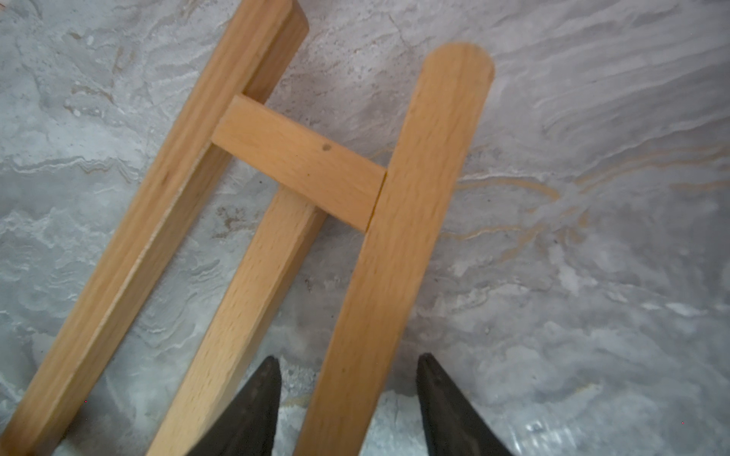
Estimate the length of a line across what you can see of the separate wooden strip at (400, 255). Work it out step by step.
Real size: about 1.9 cm
Edges: (363, 243), (427, 265)
Size in the image = sqrt((427 - 363)^2 + (265 - 243)^2) = 68 px
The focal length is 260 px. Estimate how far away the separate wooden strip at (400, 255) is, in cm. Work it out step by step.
Depth = focal length * real size / size in the image = 260 * 1.9 / 68 = 7.3 cm
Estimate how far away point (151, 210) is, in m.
0.107
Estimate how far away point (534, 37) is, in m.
0.096
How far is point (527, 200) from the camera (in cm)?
9.3
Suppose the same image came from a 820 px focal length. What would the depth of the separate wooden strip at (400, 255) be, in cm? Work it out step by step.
Depth = focal length * real size / size in the image = 820 * 1.9 / 68 = 22.9 cm
